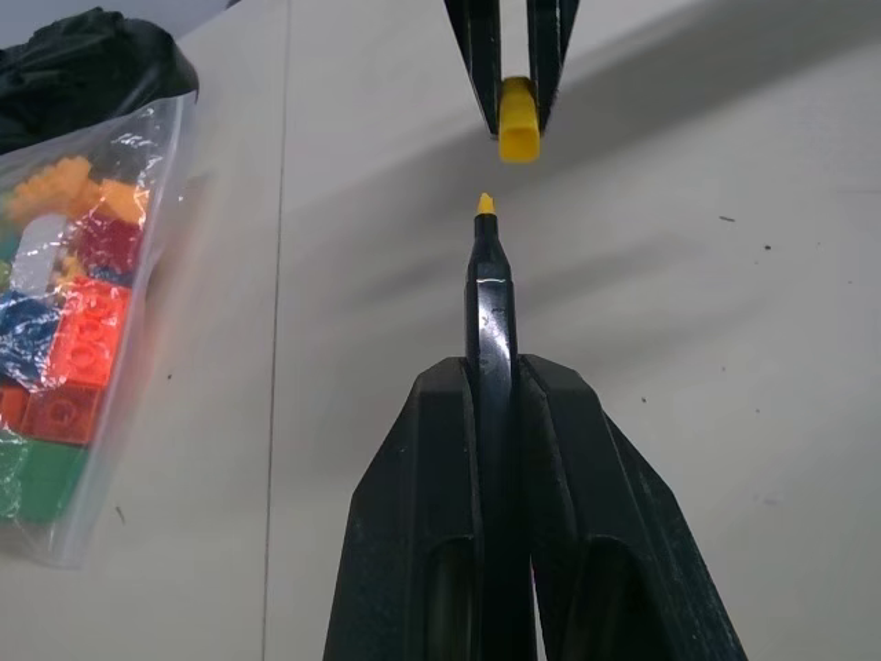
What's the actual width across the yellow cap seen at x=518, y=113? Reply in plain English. Just about 0.010 metres.
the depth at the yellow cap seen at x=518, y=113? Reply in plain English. Close to 0.150 metres.
